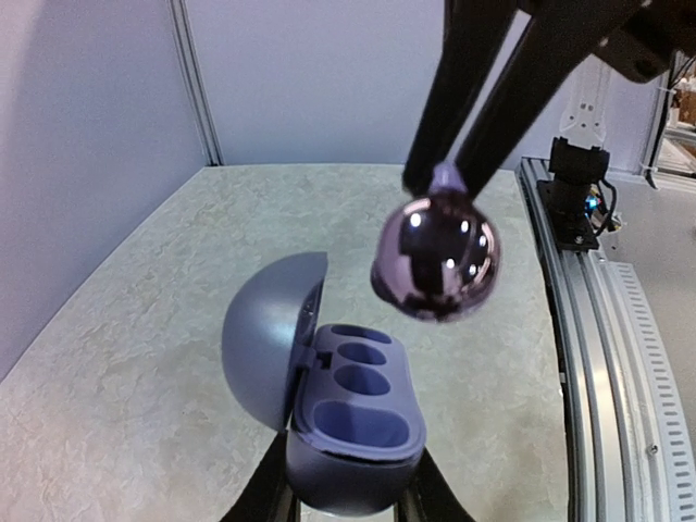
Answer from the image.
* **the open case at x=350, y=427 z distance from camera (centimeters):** 7
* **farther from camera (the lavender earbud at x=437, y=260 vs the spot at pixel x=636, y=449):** spot at pixel x=636, y=449
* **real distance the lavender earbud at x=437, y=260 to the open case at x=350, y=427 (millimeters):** 41
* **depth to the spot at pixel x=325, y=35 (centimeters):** 65
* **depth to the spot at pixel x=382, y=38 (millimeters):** 624
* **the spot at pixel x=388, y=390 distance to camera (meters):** 0.08
